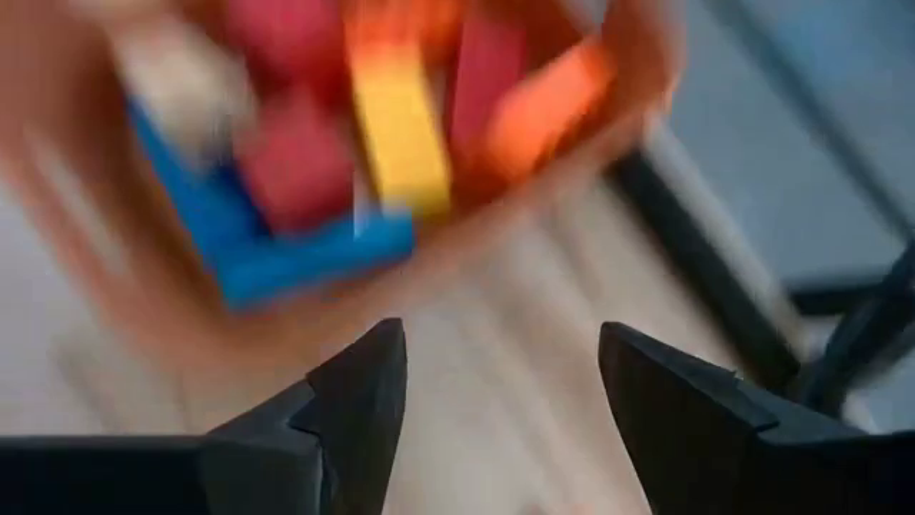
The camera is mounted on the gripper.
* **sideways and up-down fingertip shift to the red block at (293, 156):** left by 2.6 inches, up by 1.3 inches
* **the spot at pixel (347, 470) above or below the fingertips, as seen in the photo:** below
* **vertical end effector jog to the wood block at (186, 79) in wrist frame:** up by 2.3 inches
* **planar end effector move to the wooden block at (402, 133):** left by 1.3 inches, up by 1.5 inches
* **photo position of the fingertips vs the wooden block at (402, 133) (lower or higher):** lower
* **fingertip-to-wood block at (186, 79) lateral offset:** left by 4.3 inches
